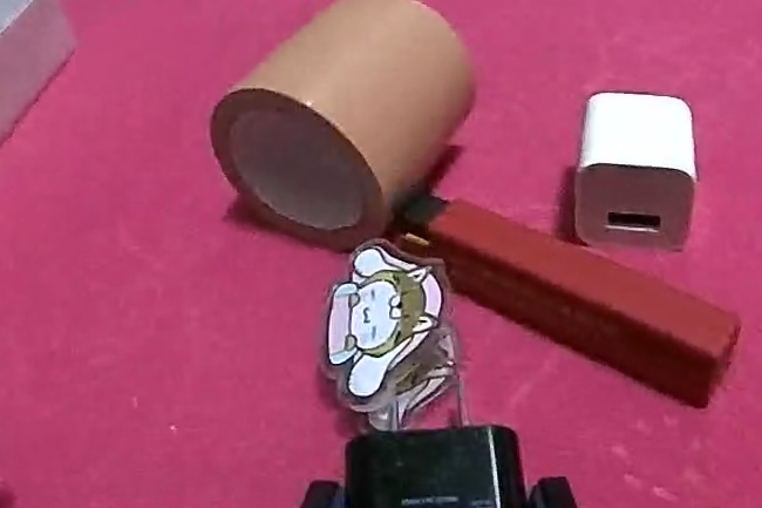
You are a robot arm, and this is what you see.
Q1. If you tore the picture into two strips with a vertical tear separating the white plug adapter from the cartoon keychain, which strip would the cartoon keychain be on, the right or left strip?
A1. left

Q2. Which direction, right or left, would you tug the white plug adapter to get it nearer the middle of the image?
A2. left

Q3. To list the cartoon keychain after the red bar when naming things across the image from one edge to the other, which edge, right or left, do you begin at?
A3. right

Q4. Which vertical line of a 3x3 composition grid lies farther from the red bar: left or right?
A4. left

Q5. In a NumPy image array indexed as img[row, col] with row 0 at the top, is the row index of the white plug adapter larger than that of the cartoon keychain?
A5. no

